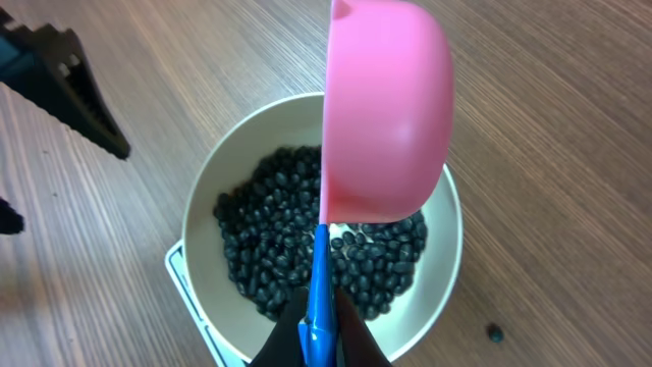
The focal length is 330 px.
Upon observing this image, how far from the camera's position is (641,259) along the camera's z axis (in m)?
0.235

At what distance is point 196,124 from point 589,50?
0.377 metres

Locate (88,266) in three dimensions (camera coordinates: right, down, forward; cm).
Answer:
(-24.8, 8.9, 34.6)

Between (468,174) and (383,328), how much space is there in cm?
14.8

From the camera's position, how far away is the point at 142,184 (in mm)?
355

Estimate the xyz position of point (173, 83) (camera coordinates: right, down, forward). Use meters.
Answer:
(-0.171, -0.115, 0.379)

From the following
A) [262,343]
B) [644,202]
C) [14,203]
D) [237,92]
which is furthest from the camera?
[14,203]

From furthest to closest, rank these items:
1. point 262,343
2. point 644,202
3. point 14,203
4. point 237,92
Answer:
1. point 14,203
2. point 237,92
3. point 644,202
4. point 262,343

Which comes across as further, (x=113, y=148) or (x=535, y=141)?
(x=535, y=141)

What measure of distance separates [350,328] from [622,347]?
0.882 feet

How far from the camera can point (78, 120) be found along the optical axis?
0.186 meters

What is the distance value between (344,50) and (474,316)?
23.7 centimetres

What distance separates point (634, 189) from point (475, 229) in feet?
0.388

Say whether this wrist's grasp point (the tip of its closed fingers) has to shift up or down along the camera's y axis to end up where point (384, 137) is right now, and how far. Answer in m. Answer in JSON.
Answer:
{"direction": "up", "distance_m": 0.048}

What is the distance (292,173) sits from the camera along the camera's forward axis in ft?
0.825

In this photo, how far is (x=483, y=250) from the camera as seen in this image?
0.261m

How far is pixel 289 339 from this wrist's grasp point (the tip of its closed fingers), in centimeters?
3.2

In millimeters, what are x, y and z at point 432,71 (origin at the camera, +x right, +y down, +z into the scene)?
(31, -32, 94)

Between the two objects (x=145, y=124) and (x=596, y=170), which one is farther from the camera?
(x=145, y=124)

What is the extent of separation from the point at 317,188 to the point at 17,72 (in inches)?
7.01

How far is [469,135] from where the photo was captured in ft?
0.938

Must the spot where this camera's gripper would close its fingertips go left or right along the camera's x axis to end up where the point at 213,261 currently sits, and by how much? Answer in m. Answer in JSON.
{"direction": "left", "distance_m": 0.074}

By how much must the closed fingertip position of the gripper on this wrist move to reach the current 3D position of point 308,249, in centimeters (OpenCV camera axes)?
(-1.0, 1.3, 14.4)

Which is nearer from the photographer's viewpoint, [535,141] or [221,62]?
[535,141]

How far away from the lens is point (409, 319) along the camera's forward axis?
189mm

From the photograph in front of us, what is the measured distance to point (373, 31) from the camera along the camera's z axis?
0.096 meters

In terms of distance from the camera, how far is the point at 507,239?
0.259 meters
